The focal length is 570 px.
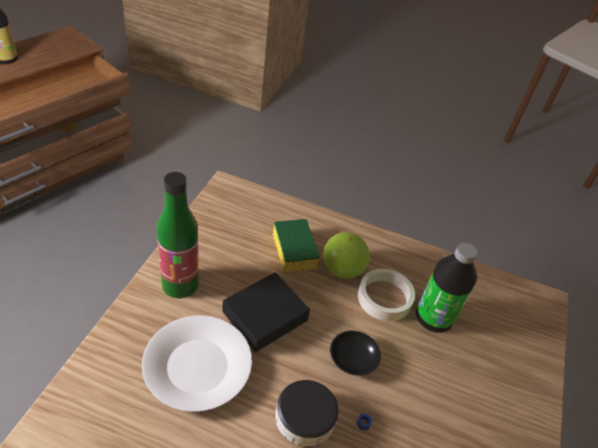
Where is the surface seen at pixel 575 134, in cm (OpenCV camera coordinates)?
(127.5, -41.2, 264.8)

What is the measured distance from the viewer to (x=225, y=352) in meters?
0.861

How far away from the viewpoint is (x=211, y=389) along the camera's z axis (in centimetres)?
81.7

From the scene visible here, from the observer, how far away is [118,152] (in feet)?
6.679

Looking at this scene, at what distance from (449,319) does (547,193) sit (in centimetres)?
162.6

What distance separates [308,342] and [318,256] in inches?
6.11

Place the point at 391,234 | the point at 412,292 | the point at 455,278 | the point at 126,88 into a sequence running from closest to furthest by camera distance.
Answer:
the point at 455,278 < the point at 412,292 < the point at 391,234 < the point at 126,88

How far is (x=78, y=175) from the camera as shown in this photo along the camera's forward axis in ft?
6.695

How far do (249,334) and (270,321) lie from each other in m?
0.038

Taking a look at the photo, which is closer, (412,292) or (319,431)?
(319,431)

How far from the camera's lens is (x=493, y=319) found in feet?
3.184

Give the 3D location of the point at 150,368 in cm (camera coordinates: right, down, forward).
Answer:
(-21.1, 20.6, 81.8)

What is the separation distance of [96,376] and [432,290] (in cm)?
51.3

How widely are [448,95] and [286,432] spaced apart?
2.302 meters

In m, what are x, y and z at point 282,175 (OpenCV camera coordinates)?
(-0.063, -0.189, 2.211)

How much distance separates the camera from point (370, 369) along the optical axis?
0.862 m

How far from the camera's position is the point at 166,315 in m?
0.900

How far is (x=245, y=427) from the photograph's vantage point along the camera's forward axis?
0.789 meters

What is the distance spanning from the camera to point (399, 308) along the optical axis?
0.933m

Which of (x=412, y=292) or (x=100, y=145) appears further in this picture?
(x=100, y=145)

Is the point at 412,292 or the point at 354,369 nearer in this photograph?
the point at 354,369

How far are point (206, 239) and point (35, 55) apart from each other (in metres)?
1.191

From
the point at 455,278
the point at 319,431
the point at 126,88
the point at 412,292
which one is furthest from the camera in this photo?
the point at 126,88
